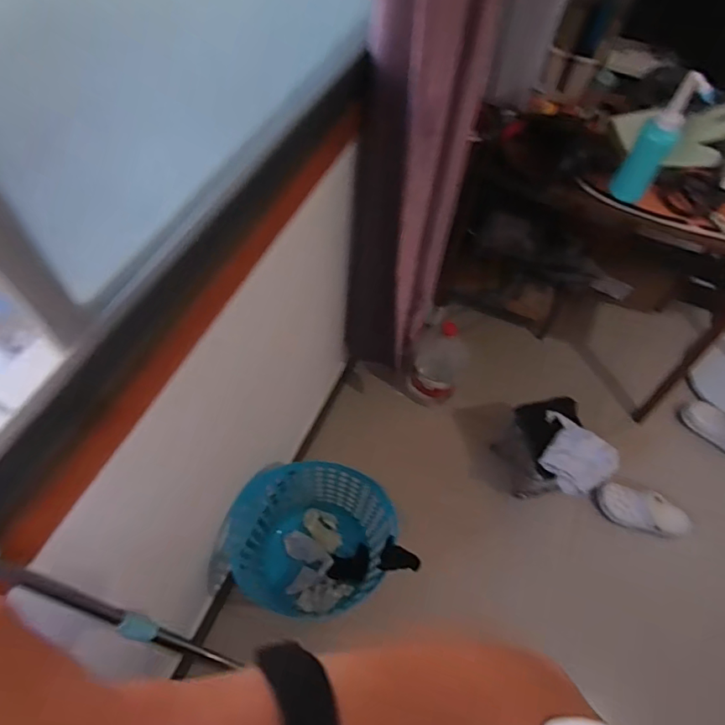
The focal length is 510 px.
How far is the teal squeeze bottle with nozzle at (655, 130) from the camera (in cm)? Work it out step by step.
Opposite edges: (704, 76), (614, 199)
Real span ≈ 30.1 cm
Apparent span = √((704 - 614)² + (199 - 76)²) = 152 px
Distance from the camera = focal length × real span / apparent span = 510 × 30.1 / 152 = 101.0 cm
